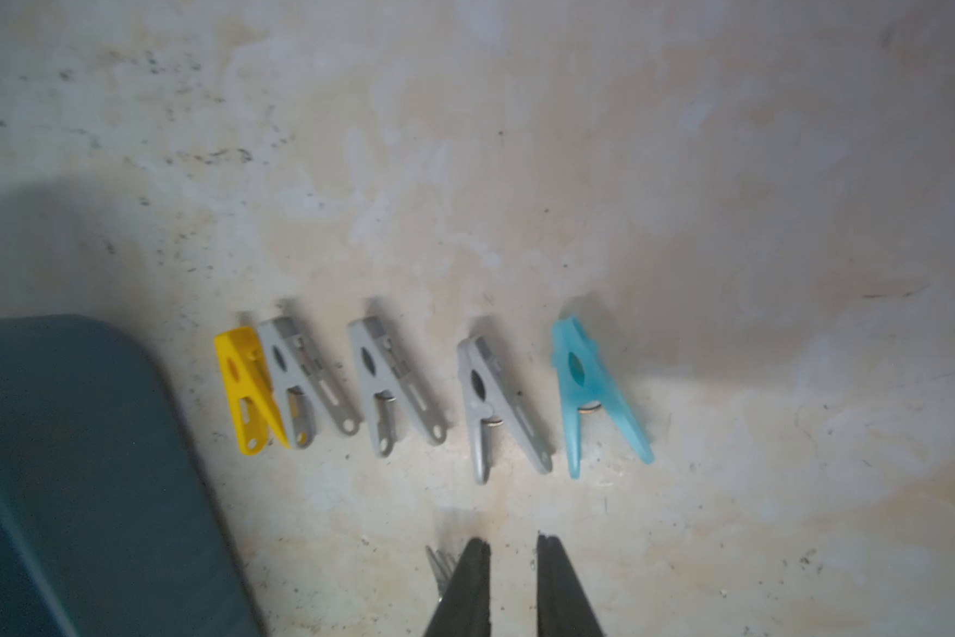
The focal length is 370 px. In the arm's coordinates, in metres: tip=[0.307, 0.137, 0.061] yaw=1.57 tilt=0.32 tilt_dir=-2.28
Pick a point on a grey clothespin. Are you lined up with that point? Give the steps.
Grey clothespin: pixel (491, 400)
Where the gripper would land: (546, 443)
Offset right in the image ≈ -0.020 m
Offset up in the image ≈ 0.016 m
Image right, in the arm's axes = (cos(yaw), sin(yaw)) = (cos(1.57), sin(1.57)) = (0.001, 1.000)
Image up, in the arm's axes = (-sin(yaw), cos(yaw)) = (-1.000, 0.001)
Move = offset right × image right + offset up × image up = -0.020 × (0.001, 1.000) + 0.016 × (-1.000, 0.001) = (-0.016, -0.020) m
Goal = tip + move = (0.307, 0.137) + (-0.016, -0.020) = (0.291, 0.117) m
Length of the move = √((-0.016)² + (-0.020)²) = 0.026 m
Lined up (within 0.02 m)? 0.026 ≥ 0.02, so no
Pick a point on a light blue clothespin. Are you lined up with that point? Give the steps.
Light blue clothespin: pixel (585, 385)
Where the gripper would land: (546, 443)
Offset right in the image ≈ 0.013 m
Offset up in the image ≈ 0.025 m
Image right, in the arm's axes = (cos(yaw), sin(yaw)) = (cos(1.57), sin(1.57)) = (0.001, 1.000)
Image up, in the arm's axes = (-sin(yaw), cos(yaw)) = (-1.000, 0.001)
Move = offset right × image right + offset up × image up = 0.013 × (0.001, 1.000) + 0.025 × (-1.000, 0.001) = (-0.025, 0.013) m
Goal = tip + move = (0.307, 0.137) + (-0.025, 0.013) = (0.282, 0.150) m
Length of the move = √((-0.025)² + 0.013²) = 0.028 m
Lined up (within 0.02 m)? 0.028 ≥ 0.02, so no
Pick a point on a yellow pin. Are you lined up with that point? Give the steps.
Yellow pin: pixel (241, 357)
Where the gripper would land: (546, 443)
Offset right in the image ≈ -0.130 m
Offset up in the image ≈ 0.022 m
Image right, in the arm's axes = (cos(yaw), sin(yaw)) = (cos(1.57), sin(1.57)) = (0.001, 1.000)
Image up, in the arm's axes = (-sin(yaw), cos(yaw)) = (-1.000, 0.001)
Move = offset right × image right + offset up × image up = -0.130 × (0.001, 1.000) + 0.022 × (-1.000, 0.001) = (-0.022, -0.130) m
Goal = tip + move = (0.307, 0.137) + (-0.022, -0.130) = (0.285, 0.007) m
Length of the move = √((-0.022)² + (-0.130)²) = 0.132 m
Lined up (within 0.02 m)? 0.132 ≥ 0.02, so no
